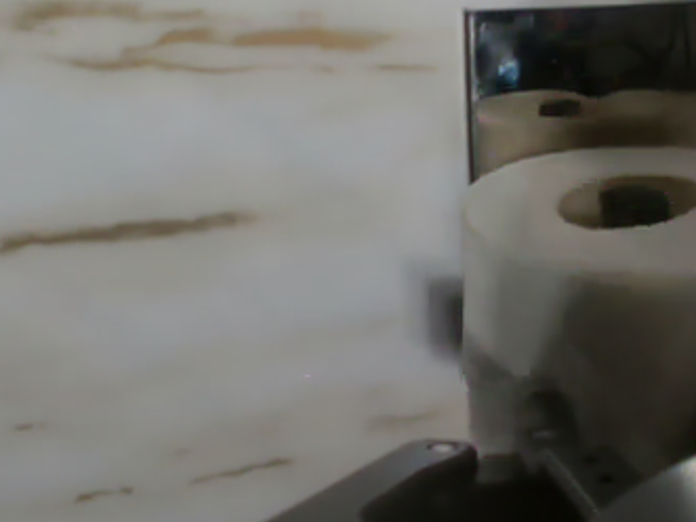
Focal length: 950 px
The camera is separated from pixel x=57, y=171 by thirty-three centimetres.
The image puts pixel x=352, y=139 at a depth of thirty-one centimetres.
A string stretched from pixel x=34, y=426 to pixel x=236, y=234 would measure eleven centimetres.
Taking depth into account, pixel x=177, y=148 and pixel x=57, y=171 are four centimetres apart.
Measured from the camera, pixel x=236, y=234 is thirty-three centimetres away.
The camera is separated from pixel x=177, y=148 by thirty-two centimetres.
